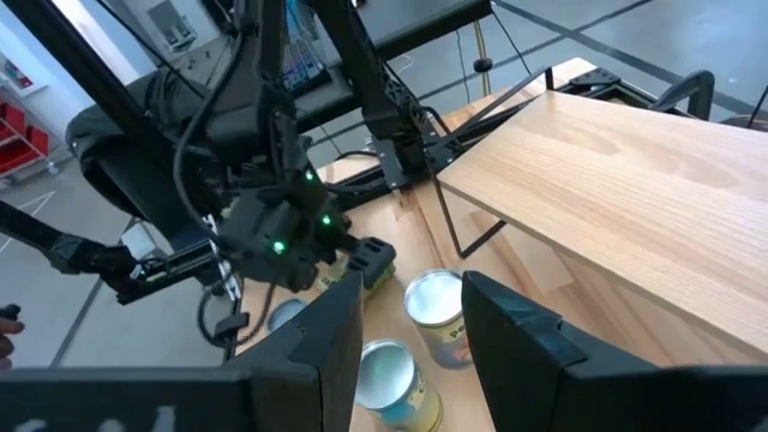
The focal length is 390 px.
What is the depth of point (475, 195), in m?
0.414
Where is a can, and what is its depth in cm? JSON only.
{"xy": [433, 292], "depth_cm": 40.8}
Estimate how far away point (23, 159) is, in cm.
452.1
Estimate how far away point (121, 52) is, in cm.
430.4
